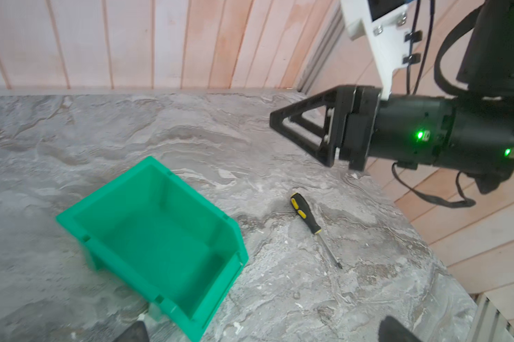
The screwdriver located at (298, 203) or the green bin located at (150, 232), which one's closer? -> the green bin
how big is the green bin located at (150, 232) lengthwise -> 7.3 inches
